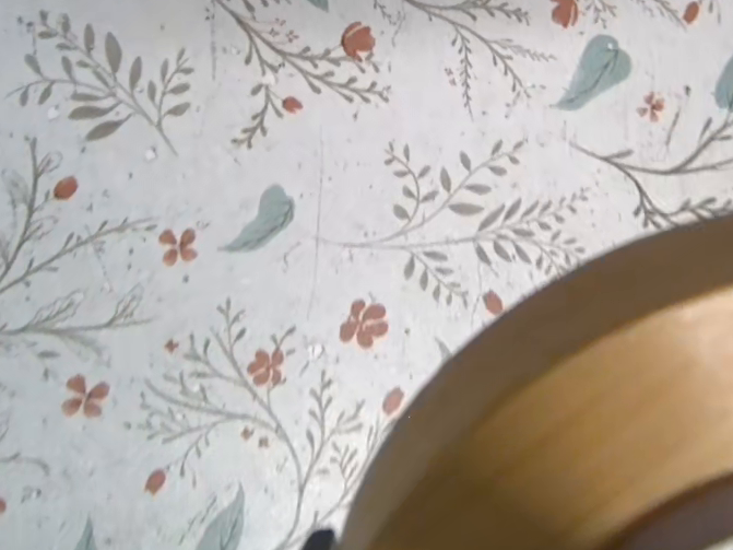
What's the distance to point (205, 112) from the camera position?

roughly 24.9 centimetres

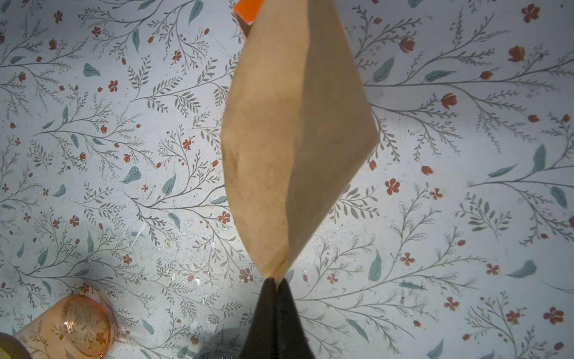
What's the distance to point (515, 37) from the camera position?

roughly 21.0 centimetres

